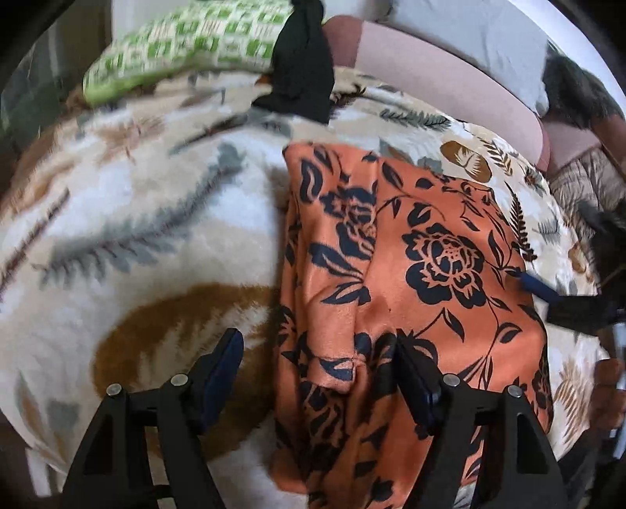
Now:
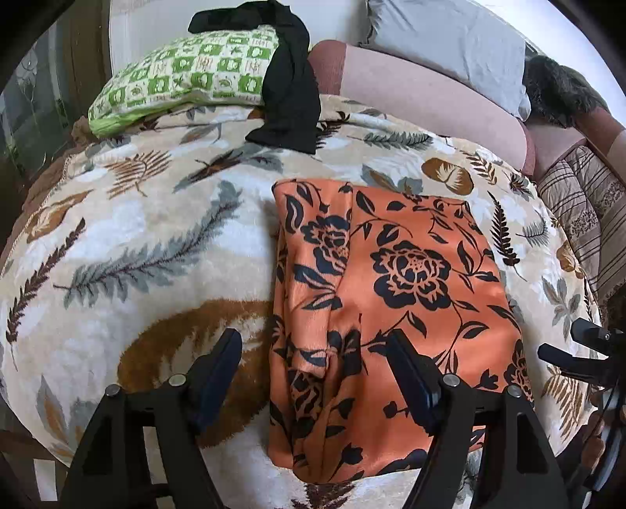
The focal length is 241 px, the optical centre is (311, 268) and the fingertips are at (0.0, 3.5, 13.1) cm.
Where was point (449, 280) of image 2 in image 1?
[483, 274]
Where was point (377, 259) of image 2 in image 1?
[410, 243]
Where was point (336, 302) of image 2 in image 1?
[364, 294]
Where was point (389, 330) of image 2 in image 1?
[422, 331]
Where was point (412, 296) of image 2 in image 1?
[448, 290]
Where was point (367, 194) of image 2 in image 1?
[393, 167]
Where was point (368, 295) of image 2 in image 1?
[399, 286]
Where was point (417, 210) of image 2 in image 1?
[446, 190]
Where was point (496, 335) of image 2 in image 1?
[528, 339]
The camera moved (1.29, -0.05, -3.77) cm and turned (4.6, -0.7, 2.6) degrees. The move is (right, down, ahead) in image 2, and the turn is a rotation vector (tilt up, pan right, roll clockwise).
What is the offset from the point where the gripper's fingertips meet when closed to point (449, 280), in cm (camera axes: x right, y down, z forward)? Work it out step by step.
In image 1: (483, 274)
Lens distortion: too large to triangulate
Estimated depth ≈ 18.4 cm
Right of the camera ≈ 11.9 cm
Down from the camera ≈ 1.0 cm
Offset = (right, down, depth) − fingertips = (11.9, 1.0, 18.4) − (0.0, 3.5, 13.1) = (11.9, -2.5, 5.3) cm
Between the fingers? no
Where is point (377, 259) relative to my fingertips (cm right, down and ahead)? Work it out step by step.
In image 1: (410, 243)
Lens distortion: too large to triangulate
Estimated depth ≈ 18.6 cm
Right of the camera = (x − centre x) × depth / focal length = (377 − 311) × 18.6 / 241 = 5.1 cm
Down from the camera = (y − centre y) × depth / focal length = (259 − 268) × 18.6 / 241 = -0.7 cm
Offset = (right, down, depth) − fingertips = (5.1, -0.7, 18.6) − (0.0, 3.5, 13.1) = (5.1, -4.2, 5.5) cm
Between the fingers? no
